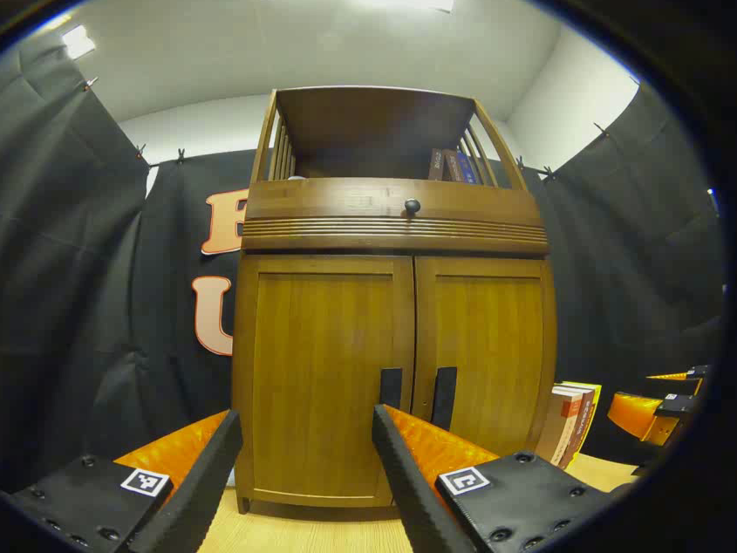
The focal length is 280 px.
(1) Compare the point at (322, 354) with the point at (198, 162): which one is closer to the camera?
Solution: the point at (322, 354)
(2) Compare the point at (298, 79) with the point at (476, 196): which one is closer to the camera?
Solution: the point at (476, 196)
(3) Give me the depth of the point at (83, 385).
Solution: 43.8 cm
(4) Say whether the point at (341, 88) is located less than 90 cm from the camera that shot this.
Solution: yes
